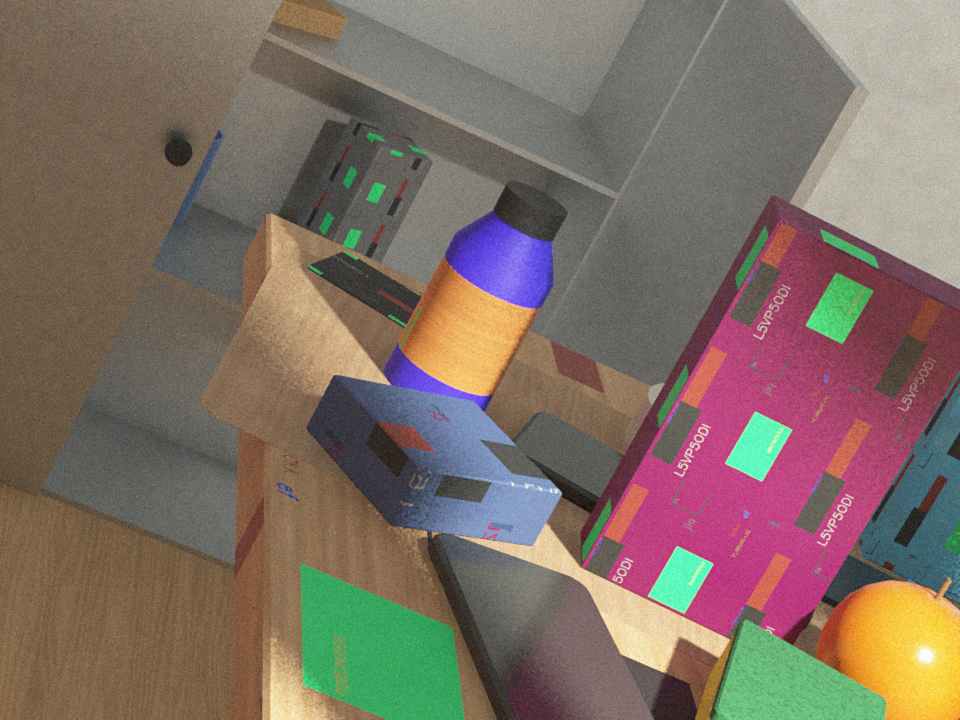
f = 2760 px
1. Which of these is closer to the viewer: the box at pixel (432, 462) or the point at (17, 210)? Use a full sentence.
Depth-wise, of the box at pixel (432, 462) and the point at (17, 210), the nearer is the box at pixel (432, 462).
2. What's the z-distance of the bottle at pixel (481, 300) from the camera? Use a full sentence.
The bottle at pixel (481, 300) has a depth from the camera of 119.9 centimetres.
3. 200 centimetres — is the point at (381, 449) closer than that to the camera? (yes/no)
Yes
